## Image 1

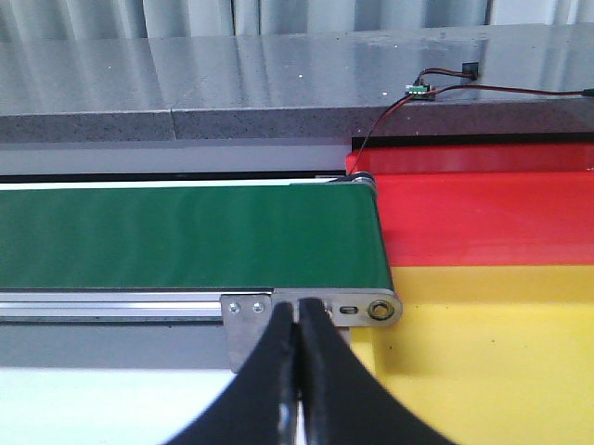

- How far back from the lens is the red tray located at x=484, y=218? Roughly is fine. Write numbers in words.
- Forty-eight centimetres
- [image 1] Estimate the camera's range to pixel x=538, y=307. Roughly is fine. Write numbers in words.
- Thirty-six centimetres
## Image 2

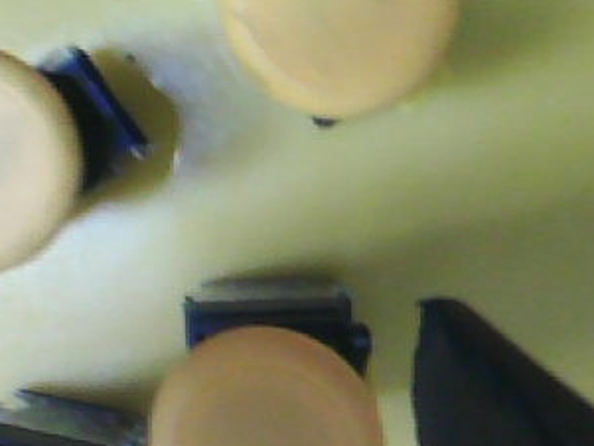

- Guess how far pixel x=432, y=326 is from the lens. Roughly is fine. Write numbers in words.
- Eleven centimetres
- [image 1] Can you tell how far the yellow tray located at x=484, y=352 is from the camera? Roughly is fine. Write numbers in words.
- Thirty-two centimetres
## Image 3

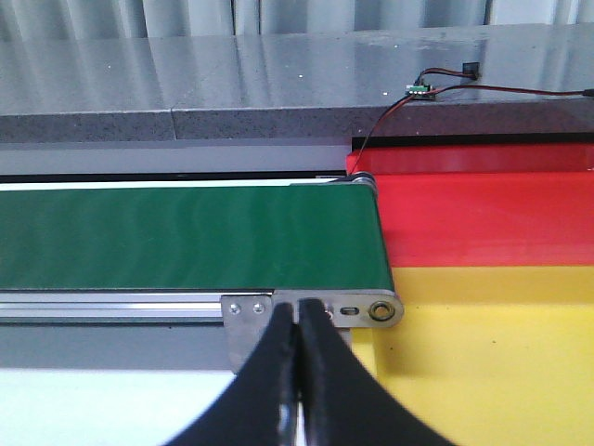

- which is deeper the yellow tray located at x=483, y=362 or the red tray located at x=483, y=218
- The red tray
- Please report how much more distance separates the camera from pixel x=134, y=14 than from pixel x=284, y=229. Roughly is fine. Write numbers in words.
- Seventy-three centimetres
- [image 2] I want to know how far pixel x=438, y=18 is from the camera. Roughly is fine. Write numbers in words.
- Sixteen centimetres
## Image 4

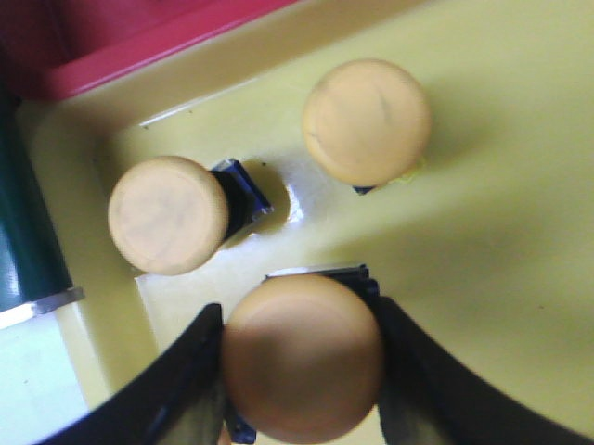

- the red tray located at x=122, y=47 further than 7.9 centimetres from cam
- Yes
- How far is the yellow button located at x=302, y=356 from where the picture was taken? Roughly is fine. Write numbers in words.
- Ten centimetres
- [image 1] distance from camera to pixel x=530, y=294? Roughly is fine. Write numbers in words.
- Thirty-six centimetres
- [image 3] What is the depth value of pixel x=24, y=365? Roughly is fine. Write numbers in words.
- Thirty-four centimetres
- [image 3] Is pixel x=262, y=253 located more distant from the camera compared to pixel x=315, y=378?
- Yes
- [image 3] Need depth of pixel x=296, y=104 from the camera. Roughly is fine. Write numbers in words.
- Fifty-six centimetres
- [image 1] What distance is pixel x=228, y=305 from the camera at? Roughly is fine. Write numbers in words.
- Twenty-nine centimetres
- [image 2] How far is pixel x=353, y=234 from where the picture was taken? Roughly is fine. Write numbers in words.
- Twenty-three centimetres
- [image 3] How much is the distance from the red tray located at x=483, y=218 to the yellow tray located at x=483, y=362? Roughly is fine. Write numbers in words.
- Twenty centimetres
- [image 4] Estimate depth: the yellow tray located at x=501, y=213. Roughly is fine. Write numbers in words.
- Twenty centimetres
